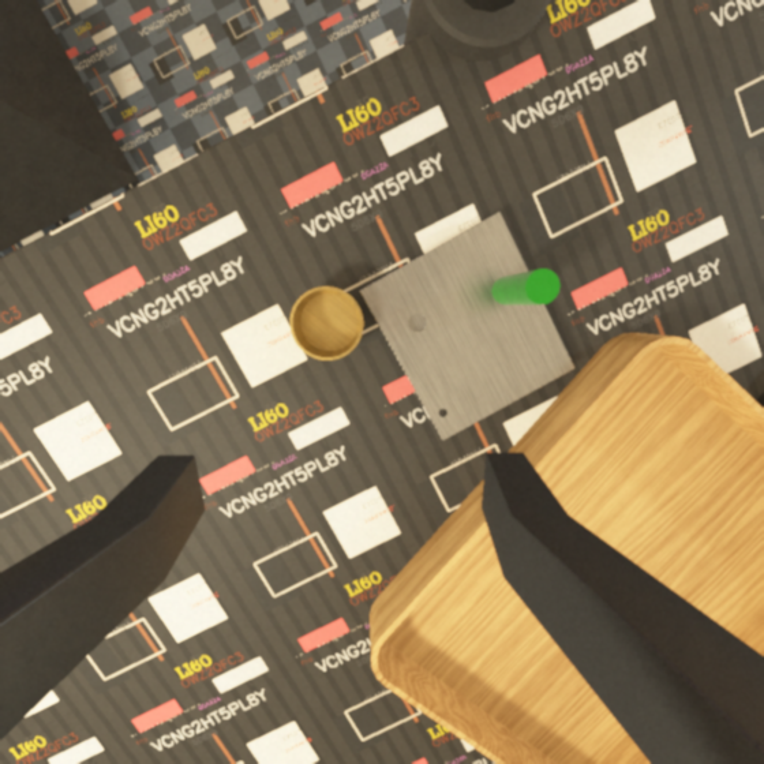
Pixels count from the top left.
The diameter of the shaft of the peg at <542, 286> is 2.0 cm.
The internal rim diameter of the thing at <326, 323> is 4.5 cm.
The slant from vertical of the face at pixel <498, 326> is 90 deg.
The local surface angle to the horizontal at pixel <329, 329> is 0 deg.
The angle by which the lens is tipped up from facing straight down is 10 deg.
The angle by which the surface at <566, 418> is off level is 90 deg.
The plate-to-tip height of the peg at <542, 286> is 6.6 cm.
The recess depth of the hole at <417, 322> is 0.5 cm.
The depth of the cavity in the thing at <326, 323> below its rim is 3.0 cm.
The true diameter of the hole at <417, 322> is 1.3 cm.
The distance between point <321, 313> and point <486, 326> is 12.1 cm.
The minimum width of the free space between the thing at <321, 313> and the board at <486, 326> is 0.7 cm.
